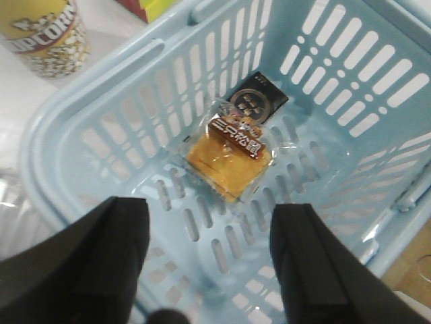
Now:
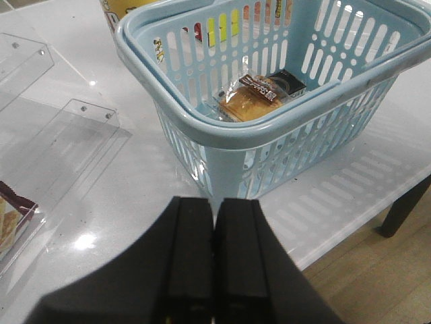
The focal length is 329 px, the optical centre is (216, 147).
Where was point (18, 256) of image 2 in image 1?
out of view
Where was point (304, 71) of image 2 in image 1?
[284, 72]
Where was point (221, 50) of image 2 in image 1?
[180, 92]
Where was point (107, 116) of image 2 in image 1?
hidden
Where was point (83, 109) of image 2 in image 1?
out of view
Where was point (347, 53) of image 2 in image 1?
[348, 73]
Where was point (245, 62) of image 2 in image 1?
[211, 87]
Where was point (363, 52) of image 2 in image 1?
[370, 79]
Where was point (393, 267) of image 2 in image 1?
hidden
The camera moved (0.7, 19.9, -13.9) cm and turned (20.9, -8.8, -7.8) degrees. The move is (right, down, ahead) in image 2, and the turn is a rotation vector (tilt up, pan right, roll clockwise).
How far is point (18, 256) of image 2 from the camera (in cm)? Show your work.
Match in image 1: out of view, so can't triangulate
Estimated depth ~ 38.3 cm
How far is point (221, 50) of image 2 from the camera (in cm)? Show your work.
Match in image 1: (180, 92)
Lens distortion: small
Without the rotation = (180, 92) rotated by (-20.9, 8.8, 7.8) degrees = (231, 212)
Parallax in y = 212 - 50 = 162 px
Pixels from centre = 212 - 147 = 65 px
Depth = (focal length * move down - pixels from centre * move ahead) / parallax = (329 * 19.9 - 65 * (-13.9)) / 162 = (6547.1 - (-903.5)) / 162 = 7450.6 / 162 = 46.0 cm
